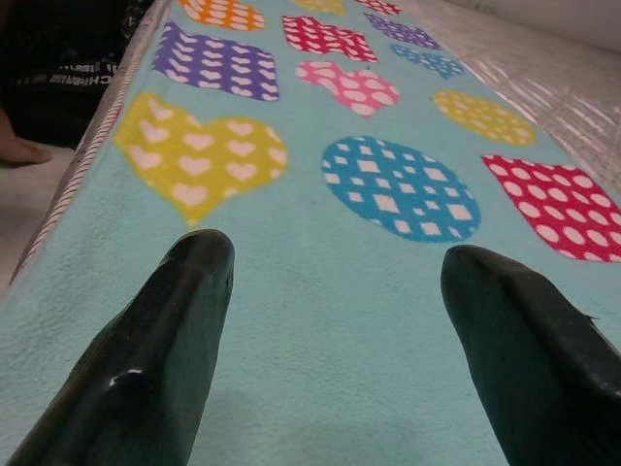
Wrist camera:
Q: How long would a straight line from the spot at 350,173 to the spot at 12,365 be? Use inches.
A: It's about 9.2in.
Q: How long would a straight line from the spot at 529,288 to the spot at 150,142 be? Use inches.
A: It's about 9.9in.
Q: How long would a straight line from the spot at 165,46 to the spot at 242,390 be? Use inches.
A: It's about 13.7in.
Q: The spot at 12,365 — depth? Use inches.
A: About 5.6in.
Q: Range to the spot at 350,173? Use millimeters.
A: I'd say 308mm.
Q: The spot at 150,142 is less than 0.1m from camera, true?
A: no
